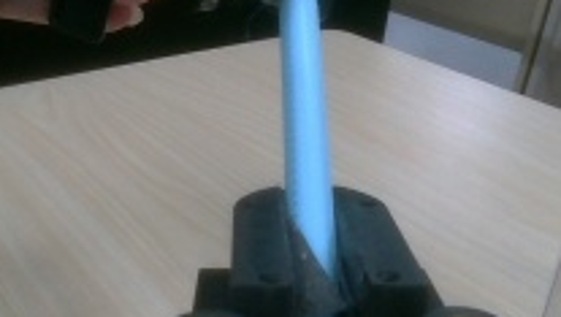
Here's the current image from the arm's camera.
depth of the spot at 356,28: 139.4 centimetres
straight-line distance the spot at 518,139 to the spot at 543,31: 120.5 centimetres
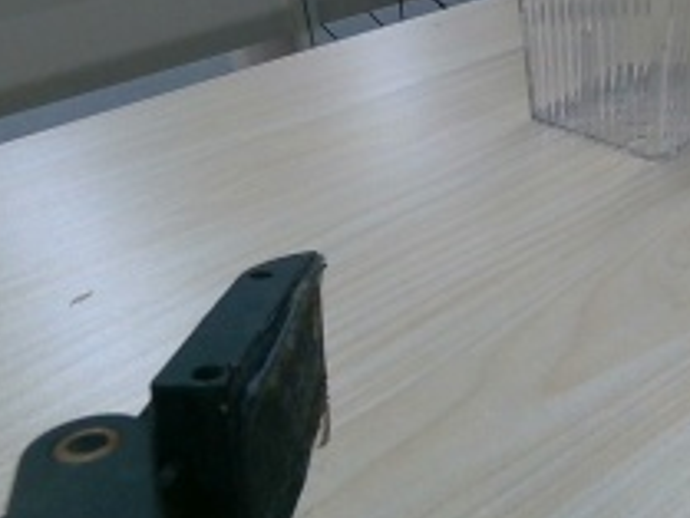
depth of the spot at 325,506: 18.1 centimetres
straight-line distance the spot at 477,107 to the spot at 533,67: 5.1 centimetres
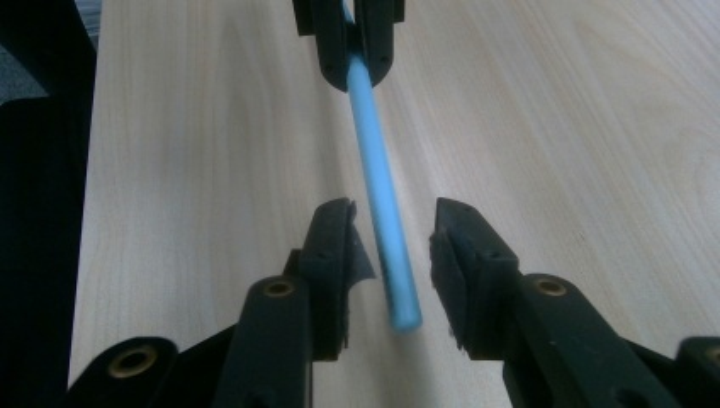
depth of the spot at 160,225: 14.9 centimetres
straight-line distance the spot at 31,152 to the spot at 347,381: 18.2 centimetres
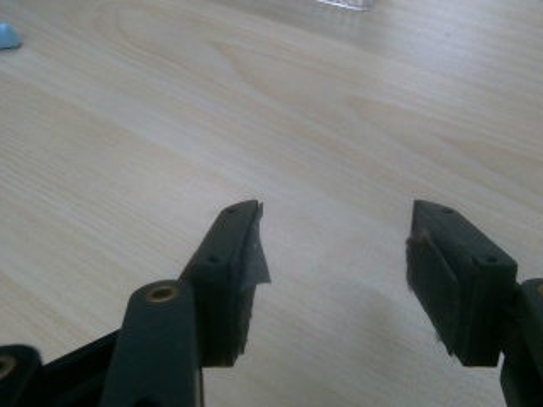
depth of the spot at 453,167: 15.7 centimetres
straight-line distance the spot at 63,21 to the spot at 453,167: 24.2 centimetres
